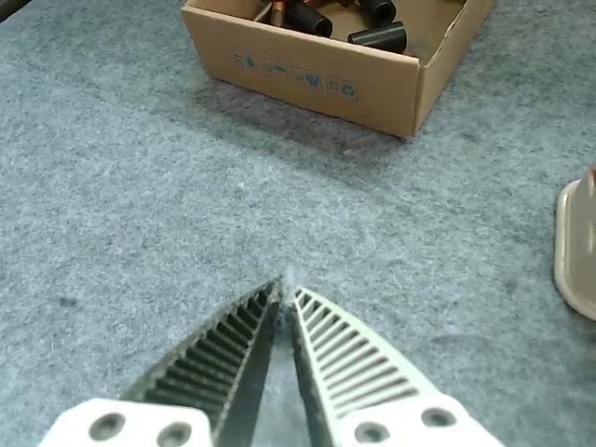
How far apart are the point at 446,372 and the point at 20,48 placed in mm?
398

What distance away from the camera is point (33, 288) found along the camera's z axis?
22.1 cm

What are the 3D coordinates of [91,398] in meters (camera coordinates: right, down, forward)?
(-0.090, 0.077, 0.186)

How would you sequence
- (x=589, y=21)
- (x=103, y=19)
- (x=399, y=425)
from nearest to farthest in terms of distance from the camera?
(x=399, y=425)
(x=589, y=21)
(x=103, y=19)

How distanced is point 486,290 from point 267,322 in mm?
112

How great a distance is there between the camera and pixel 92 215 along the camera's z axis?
242 millimetres

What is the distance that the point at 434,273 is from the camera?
7.64 inches

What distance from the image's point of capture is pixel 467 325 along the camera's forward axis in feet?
0.59

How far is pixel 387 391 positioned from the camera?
86 millimetres

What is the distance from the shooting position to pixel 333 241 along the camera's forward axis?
0.21 metres

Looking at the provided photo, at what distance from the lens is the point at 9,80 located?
326 mm

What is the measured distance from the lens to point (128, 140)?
272mm

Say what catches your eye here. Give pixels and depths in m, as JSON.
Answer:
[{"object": "cardboard box", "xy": [307, 78], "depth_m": 0.238}]

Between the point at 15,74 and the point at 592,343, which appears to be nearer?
the point at 592,343

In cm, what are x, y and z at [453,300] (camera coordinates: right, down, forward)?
(6.9, 3.4, 18.6)

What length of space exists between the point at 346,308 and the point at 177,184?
0.12 metres

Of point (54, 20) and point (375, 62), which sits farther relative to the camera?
point (54, 20)

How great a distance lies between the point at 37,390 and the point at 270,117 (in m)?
0.19
